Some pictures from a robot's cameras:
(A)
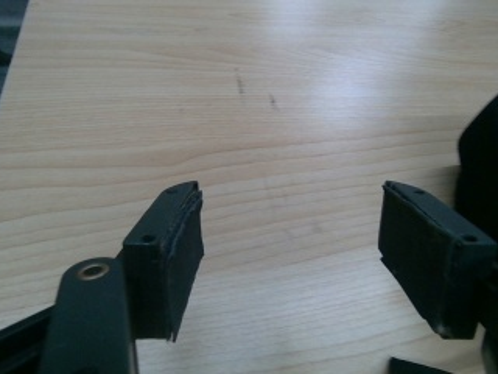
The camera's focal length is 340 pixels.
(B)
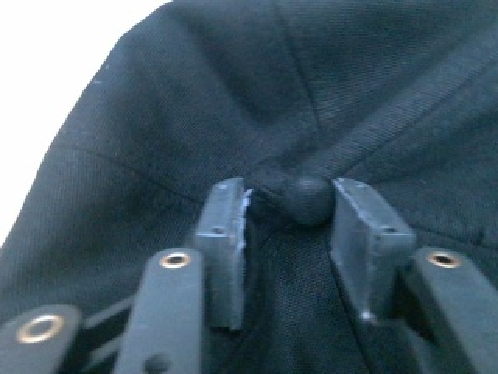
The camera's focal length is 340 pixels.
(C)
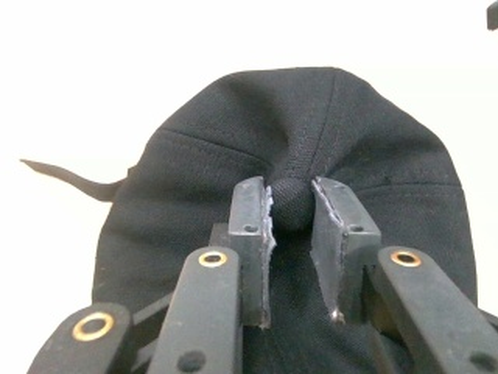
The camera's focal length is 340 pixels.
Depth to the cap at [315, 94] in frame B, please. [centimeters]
The cap at [315, 94] in frame B sits about 11.2 centimetres away.
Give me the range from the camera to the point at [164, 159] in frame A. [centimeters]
I'd estimate 19.3 centimetres.
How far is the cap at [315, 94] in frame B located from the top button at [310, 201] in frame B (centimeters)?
I get 3.7 centimetres.
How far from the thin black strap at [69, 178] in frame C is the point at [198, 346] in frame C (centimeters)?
Just about 20.0 centimetres.
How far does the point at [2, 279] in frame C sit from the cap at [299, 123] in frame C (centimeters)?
roughly 17.6 centimetres
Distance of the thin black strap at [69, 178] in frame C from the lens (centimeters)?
Around 21.7 centimetres.
